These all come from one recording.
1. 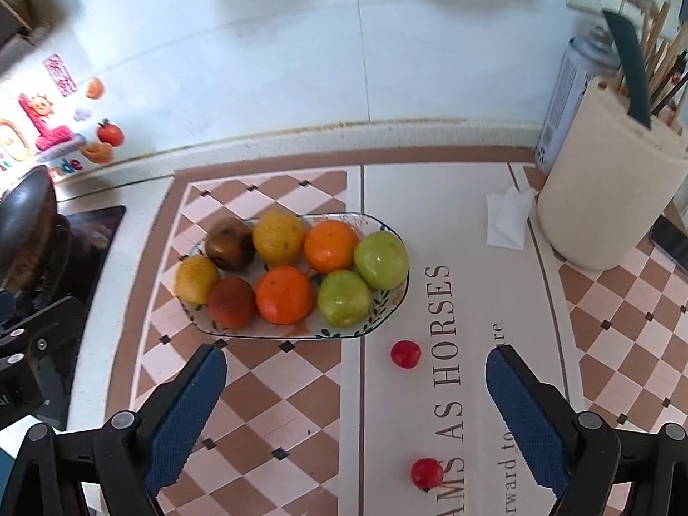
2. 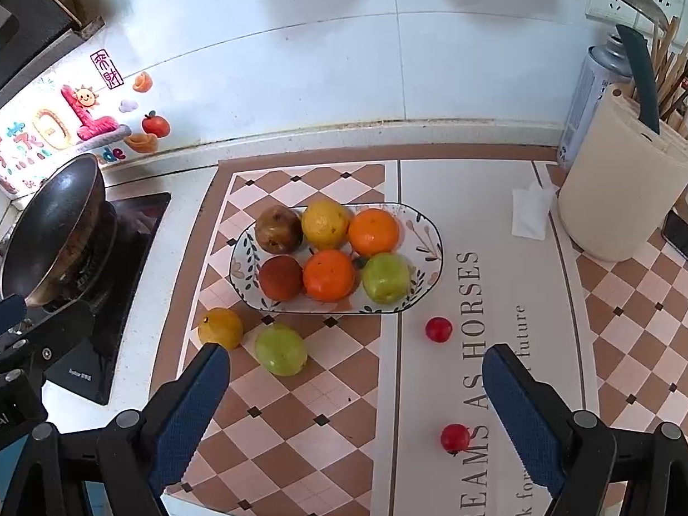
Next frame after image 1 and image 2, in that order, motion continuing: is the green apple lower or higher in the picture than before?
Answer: Lower.
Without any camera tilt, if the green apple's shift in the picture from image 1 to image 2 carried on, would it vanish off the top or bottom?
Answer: Bottom.
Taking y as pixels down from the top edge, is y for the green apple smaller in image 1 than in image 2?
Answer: Yes.
